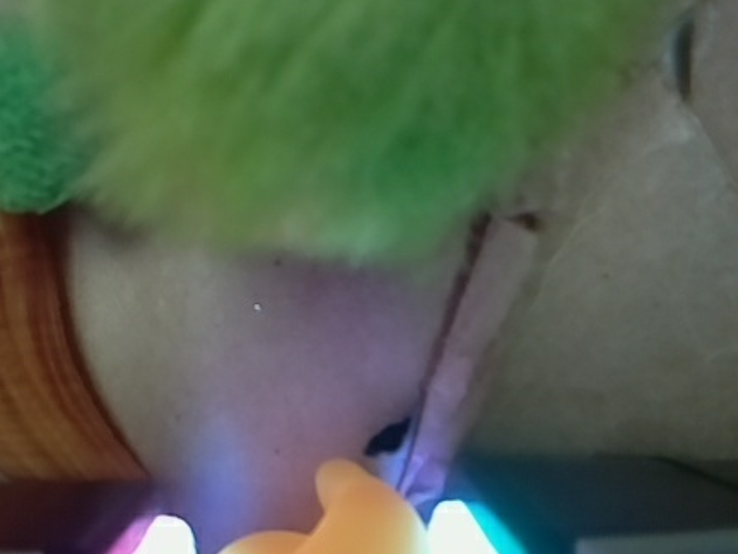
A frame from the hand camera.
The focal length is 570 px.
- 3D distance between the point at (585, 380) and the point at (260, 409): 0.04 metres.
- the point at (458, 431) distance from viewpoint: 0.06 metres.
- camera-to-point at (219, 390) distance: 0.06 metres.
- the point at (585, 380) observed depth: 0.06 metres.
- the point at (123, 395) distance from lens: 0.06 metres.
